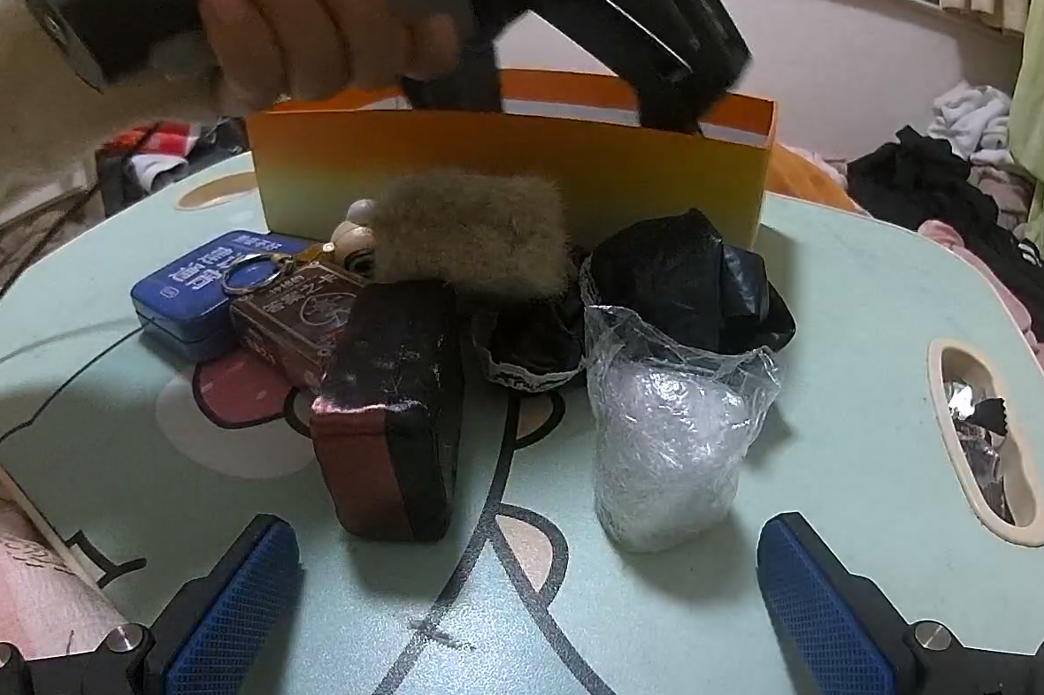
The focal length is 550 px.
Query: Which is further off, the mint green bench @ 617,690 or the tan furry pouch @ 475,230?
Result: the tan furry pouch
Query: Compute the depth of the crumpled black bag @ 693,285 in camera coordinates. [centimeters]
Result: 13.5 centimeters
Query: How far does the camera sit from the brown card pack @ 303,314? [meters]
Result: 0.164 meters
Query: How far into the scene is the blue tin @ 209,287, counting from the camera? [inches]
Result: 7.1 inches
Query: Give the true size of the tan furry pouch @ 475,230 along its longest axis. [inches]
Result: 2.1 inches
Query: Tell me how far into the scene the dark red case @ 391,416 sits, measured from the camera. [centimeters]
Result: 9.8 centimeters
